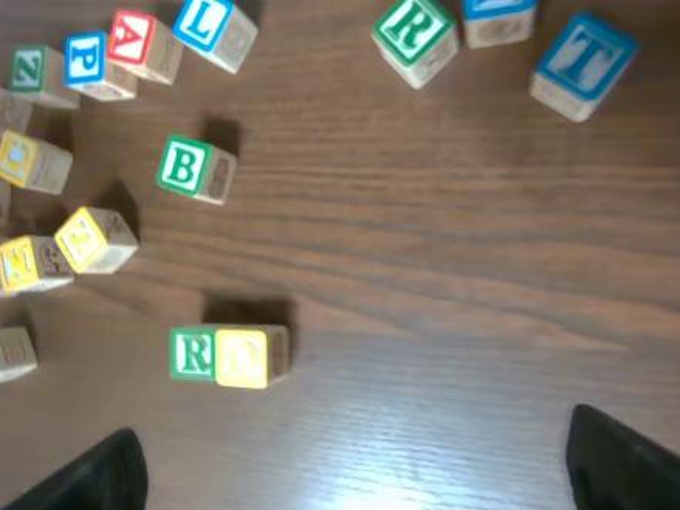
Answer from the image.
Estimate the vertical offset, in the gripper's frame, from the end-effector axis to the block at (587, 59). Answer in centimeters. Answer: up by 6.7 cm
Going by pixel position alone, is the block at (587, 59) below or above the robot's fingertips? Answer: above
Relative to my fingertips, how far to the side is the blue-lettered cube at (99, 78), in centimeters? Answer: left by 14.5 cm
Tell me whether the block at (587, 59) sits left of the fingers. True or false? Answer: false
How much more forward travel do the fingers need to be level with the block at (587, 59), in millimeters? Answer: 165 mm
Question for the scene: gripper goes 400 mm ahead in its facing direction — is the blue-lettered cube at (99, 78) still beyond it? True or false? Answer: false
